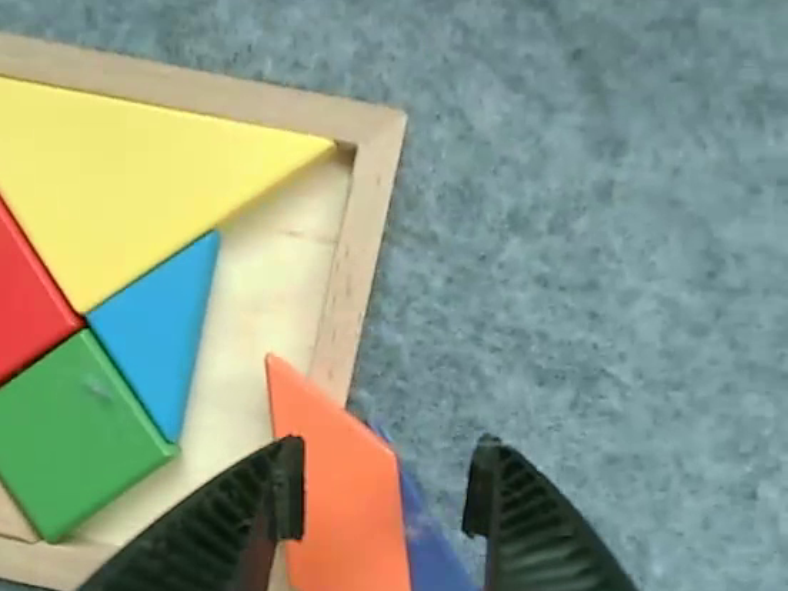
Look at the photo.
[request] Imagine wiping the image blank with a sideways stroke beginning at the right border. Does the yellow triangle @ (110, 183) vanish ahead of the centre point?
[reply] no
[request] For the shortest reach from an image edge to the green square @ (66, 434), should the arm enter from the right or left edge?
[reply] left
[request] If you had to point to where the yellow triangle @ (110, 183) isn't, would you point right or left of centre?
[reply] right
